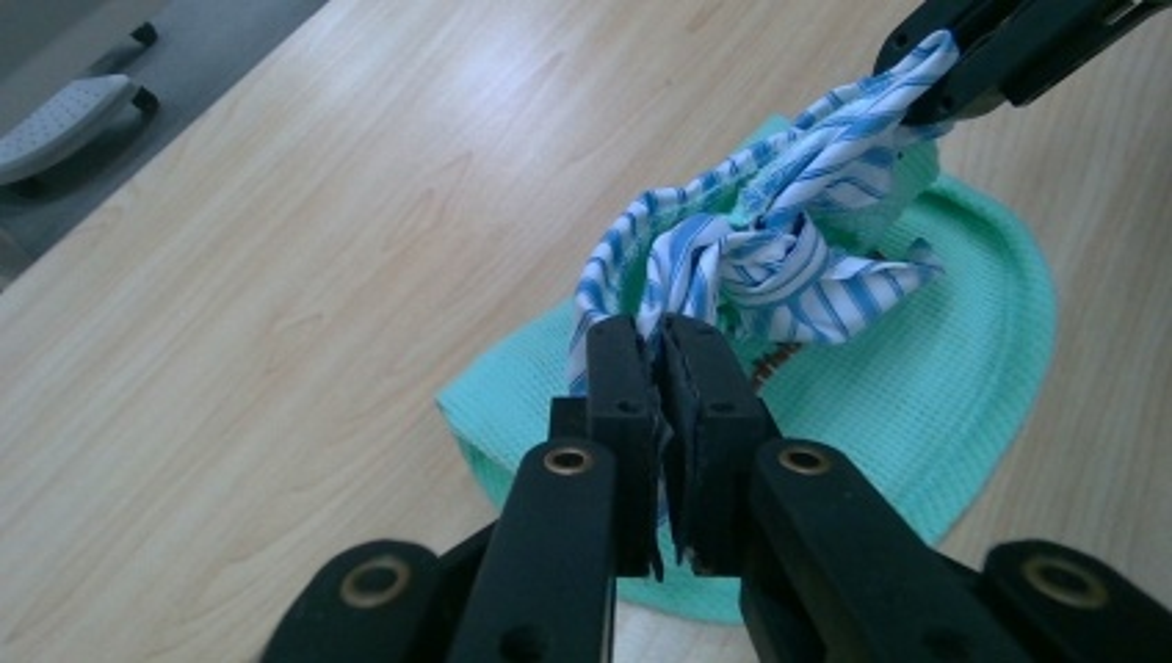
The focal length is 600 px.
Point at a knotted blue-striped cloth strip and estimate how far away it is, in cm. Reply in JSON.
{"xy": [714, 252], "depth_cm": 11.0}
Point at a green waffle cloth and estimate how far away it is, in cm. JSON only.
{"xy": [913, 393], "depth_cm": 17.7}
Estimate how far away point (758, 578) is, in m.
0.07
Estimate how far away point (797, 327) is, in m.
0.13
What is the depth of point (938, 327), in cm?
18.4
